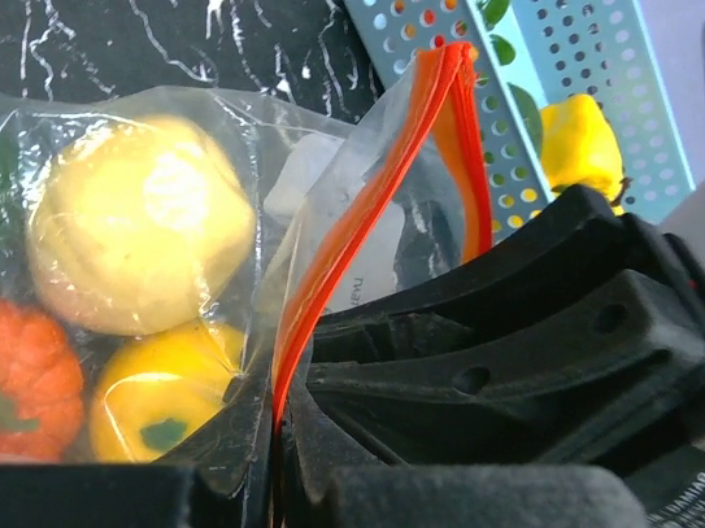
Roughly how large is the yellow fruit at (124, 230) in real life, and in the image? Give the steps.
Actual size ≈ 7.6 cm
Endpoints: (27, 249), (250, 206)
Size in pixels = √((250 - 27)² + (249 - 206)²) = 227 px
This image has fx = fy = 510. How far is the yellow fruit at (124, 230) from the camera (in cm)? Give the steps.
Distance = focal length · actual size / size in pixels = 510 · 7.6 / 227 = 17.1 cm
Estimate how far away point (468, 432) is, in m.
0.135
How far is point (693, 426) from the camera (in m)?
0.104
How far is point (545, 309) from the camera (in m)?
0.149
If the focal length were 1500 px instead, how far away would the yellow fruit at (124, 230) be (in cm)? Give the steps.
Distance = focal length · actual size / size in pixels = 1500 · 7.6 / 227 = 50.2 cm
